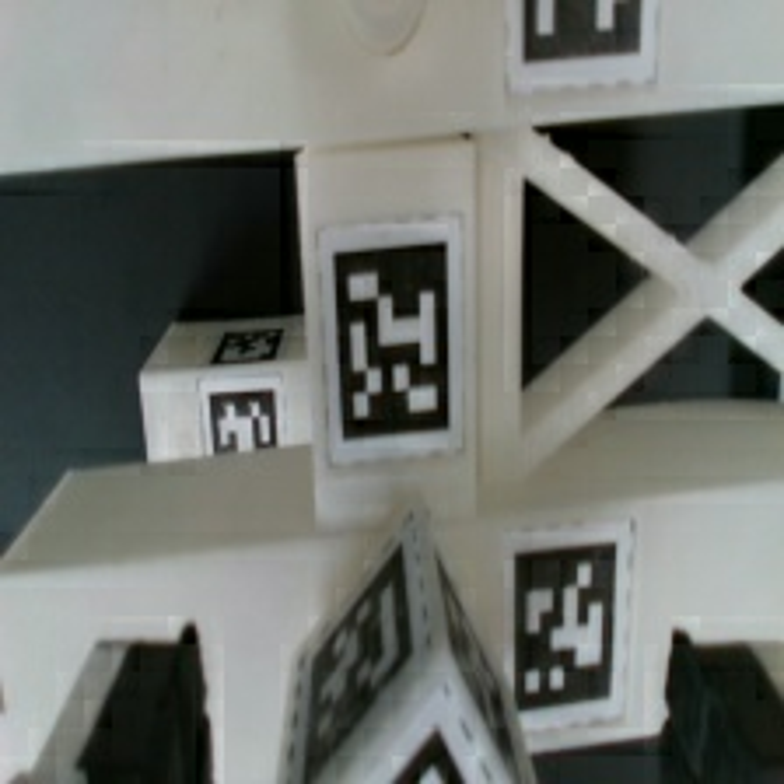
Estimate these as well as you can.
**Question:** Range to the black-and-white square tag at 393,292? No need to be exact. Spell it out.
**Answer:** Ten centimetres

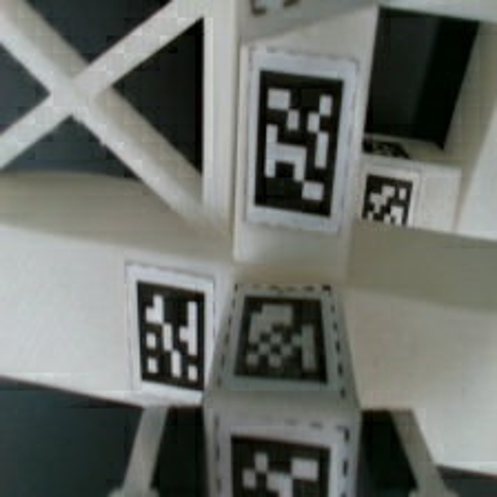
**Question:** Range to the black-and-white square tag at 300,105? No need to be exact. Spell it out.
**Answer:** Eight centimetres

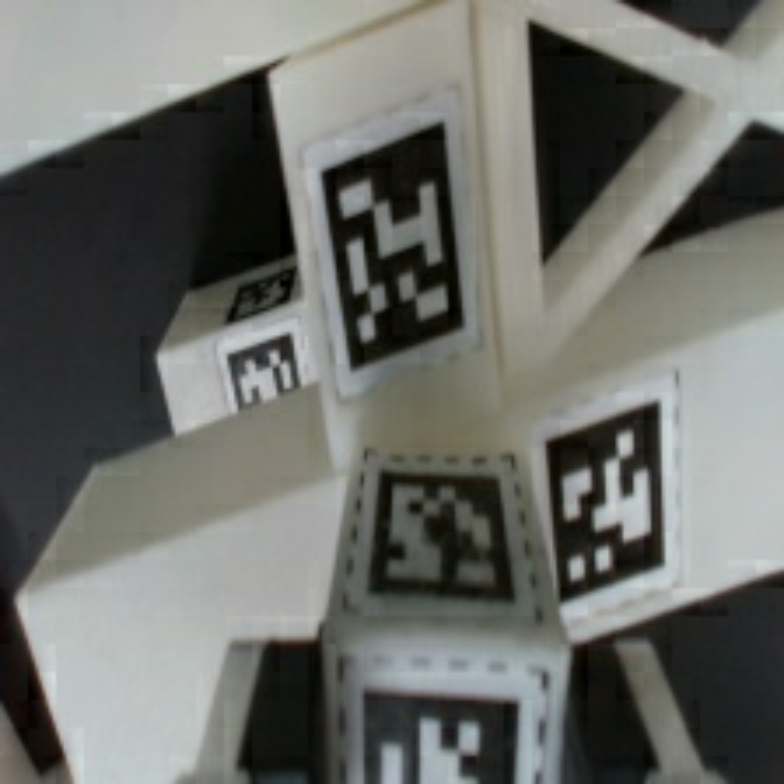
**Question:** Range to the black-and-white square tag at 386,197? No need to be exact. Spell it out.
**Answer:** Nine centimetres

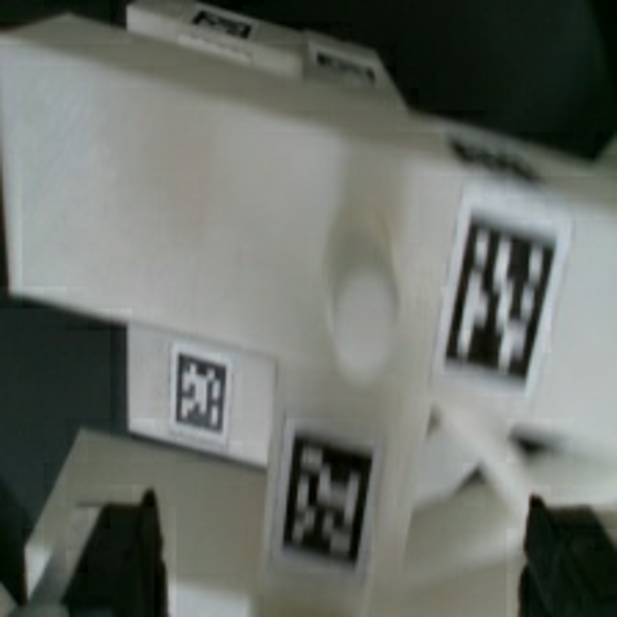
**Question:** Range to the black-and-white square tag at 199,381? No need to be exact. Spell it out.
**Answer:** Eighteen centimetres

